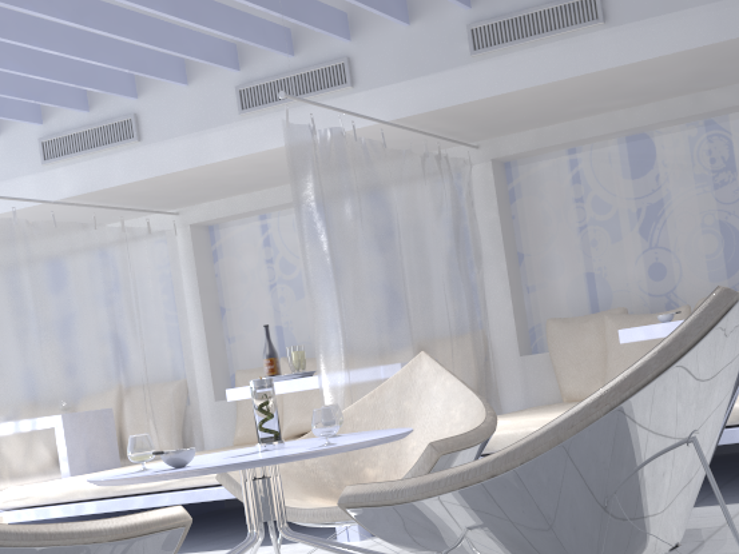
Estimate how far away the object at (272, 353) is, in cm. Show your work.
Endpoints: (266, 323), (273, 377)
Physical span ≈ 29.2 cm
Span in pixels = sqrt((273 - 266)^2 + (377 - 323)^2) = 54 px
Focal length ≈ 1190 px
Depth = focal length * physical span / span in pixels = 1190 * 29.2 / 54 = 643.5 cm
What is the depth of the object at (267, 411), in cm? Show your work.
Endpoints: (260, 378), (271, 444)
Physical span ≈ 17.5 cm
Span in pixels = sqrt((271 - 260)^2 + (444 - 378)^2) = 67 px
Depth = focal length * physical span / span in pixels = 1190 * 17.5 / 67 = 310.8 cm
